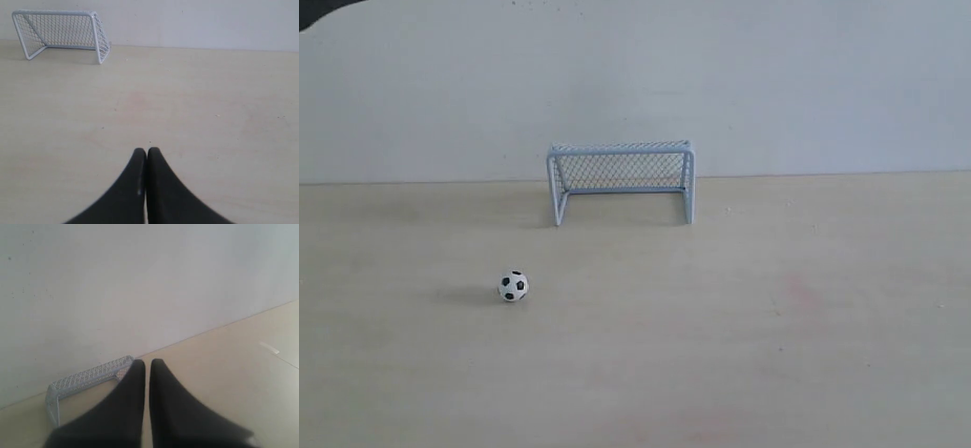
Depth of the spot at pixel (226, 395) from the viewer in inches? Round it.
26 inches
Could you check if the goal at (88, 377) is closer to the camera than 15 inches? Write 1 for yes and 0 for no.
0
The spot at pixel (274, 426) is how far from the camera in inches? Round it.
23 inches
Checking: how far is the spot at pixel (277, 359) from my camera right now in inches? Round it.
34 inches
